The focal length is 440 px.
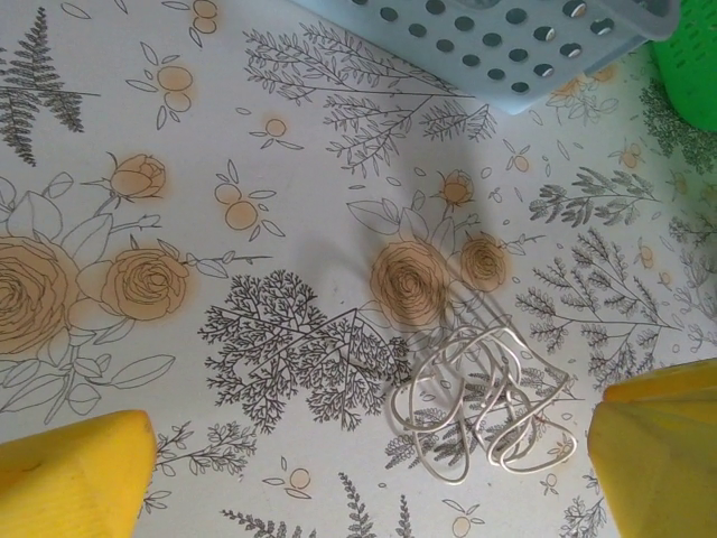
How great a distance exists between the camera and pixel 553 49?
0.611 ft

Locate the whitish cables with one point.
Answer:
[482, 405]

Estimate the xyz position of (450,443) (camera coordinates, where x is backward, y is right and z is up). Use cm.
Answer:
(-18.6, 3.8, -7.4)

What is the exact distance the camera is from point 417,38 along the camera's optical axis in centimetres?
20.0

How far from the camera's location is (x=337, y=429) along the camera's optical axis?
16.9 centimetres

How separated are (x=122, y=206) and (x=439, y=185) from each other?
0.448ft

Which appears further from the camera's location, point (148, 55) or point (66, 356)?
point (148, 55)

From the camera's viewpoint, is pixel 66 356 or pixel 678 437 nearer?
pixel 678 437

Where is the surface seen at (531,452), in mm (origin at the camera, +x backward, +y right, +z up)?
(-200, 78, -84)

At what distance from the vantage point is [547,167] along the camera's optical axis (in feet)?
0.792

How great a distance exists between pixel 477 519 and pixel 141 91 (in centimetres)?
22.1

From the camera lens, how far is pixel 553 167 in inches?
9.59

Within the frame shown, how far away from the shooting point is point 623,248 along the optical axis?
25.2cm

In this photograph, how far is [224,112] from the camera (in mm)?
178

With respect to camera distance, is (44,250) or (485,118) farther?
(485,118)

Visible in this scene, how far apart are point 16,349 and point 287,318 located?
0.286 ft

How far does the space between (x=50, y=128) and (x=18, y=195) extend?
27mm

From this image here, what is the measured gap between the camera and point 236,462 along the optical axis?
154mm
